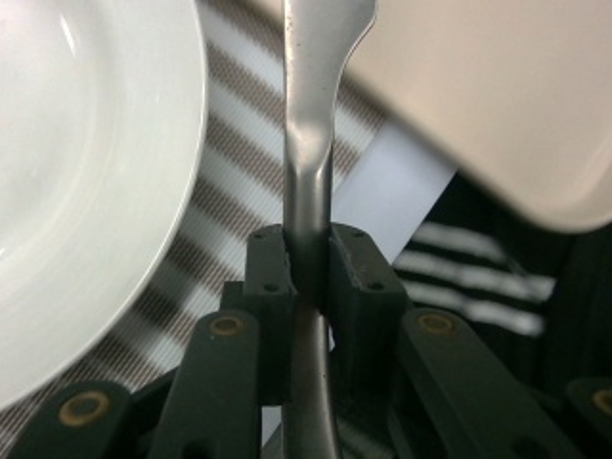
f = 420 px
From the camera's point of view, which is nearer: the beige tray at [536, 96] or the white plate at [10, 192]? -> Closer: the white plate
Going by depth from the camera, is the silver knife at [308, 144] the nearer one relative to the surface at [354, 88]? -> yes
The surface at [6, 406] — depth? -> Somewhere near 11.1 centimeters.
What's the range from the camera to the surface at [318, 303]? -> It's roughly 9.4 centimeters from the lens.
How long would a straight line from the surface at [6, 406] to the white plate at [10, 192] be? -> That's roughly 7.4 centimeters.
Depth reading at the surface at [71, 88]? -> The camera is 14.4 centimeters from the surface at [71, 88].
